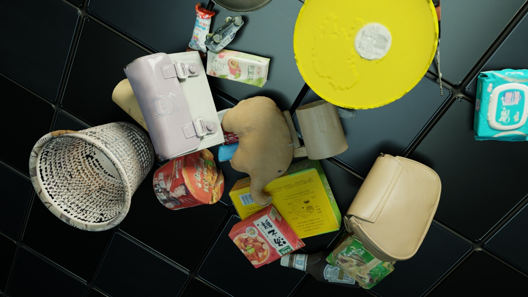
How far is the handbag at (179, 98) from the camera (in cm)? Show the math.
Edge pixels: (156, 53), (186, 154)
True size ≈ 21.0 cm
Size in the image = √((186 - 156)² + (154 - 53)²) = 105 px
Focal length ≈ 380 px
Distance from the camera = focal length × true size / size in the image = 380 × 21.0 / 105 = 76.0 cm
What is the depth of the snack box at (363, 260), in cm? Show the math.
Edge pixels: (337, 245), (383, 278)
True size ≈ 12.5 cm
Size in the image = √((383 - 337)² + (278 - 245)²) = 57 px
Distance from the camera = focal length × true size / size in the image = 380 × 12.5 / 57 = 83.3 cm
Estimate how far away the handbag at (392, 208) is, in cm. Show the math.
Edge pixels: (420, 162), (370, 252)
True size ≈ 20.3 cm
Size in the image = √((420 - 370)² + (252 - 162)²) = 103 px
Distance from the camera = focal length × true size / size in the image = 380 × 20.3 / 103 = 74.9 cm
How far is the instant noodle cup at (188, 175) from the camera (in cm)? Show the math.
Edge pixels: (154, 191), (222, 171)
True size ≈ 16.0 cm
Size in the image = √((222 - 154)² + (191 - 171)²) = 71 px
Distance from the camera = focal length × true size / size in the image = 380 × 16.0 / 71 = 85.6 cm
